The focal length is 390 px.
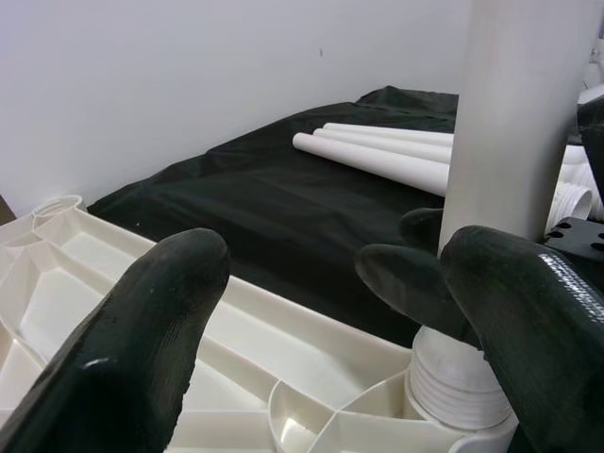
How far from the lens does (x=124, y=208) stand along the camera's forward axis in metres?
0.461

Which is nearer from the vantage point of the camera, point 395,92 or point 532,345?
point 532,345

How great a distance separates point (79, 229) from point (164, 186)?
4.62 inches

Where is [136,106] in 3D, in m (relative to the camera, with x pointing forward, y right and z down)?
(0.498, -0.228, -0.152)

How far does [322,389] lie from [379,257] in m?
0.098

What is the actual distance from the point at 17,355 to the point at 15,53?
1.070 ft

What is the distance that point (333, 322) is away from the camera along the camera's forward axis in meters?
0.252

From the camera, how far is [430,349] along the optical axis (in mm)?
182

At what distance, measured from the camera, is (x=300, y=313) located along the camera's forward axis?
26.3 centimetres

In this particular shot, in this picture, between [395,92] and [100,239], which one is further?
[395,92]

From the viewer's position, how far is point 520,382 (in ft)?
0.232

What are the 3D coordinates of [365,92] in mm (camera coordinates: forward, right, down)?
(790, 120, -269)

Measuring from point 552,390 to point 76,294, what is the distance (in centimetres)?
36.4

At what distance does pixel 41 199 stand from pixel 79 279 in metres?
0.176

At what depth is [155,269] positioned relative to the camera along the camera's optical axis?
0.240ft

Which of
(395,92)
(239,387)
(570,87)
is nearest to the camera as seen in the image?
(570,87)

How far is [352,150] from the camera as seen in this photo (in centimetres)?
49.4

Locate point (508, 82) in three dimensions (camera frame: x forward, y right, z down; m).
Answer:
(0.127, 0.067, -0.046)

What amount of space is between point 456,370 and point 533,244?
0.377 ft

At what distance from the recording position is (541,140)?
0.128 meters

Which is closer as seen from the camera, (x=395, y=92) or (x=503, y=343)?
(x=503, y=343)

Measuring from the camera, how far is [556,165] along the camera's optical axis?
134 millimetres

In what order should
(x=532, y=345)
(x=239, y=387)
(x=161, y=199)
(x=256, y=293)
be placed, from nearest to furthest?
(x=532, y=345) → (x=239, y=387) → (x=256, y=293) → (x=161, y=199)
